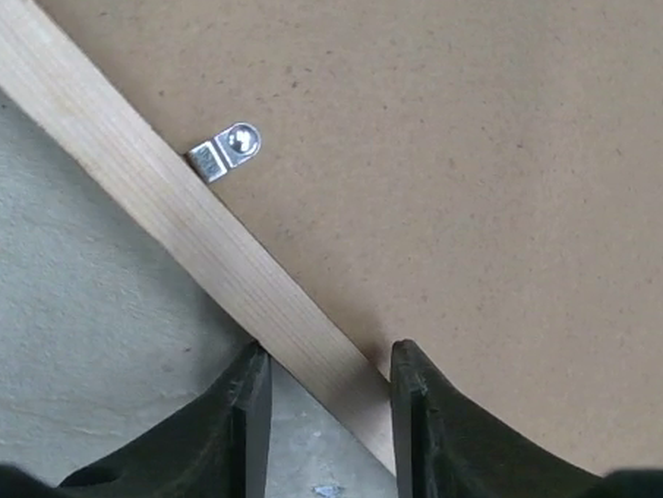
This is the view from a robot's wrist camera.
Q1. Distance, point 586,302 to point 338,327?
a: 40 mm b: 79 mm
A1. b

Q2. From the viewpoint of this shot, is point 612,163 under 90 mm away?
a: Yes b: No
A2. b

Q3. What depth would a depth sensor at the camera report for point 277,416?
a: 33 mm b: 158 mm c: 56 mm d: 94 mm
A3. b

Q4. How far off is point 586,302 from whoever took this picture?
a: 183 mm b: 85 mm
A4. a

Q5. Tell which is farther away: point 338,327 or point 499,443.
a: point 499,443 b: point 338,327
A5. b

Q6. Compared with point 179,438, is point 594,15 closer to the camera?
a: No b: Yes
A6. a

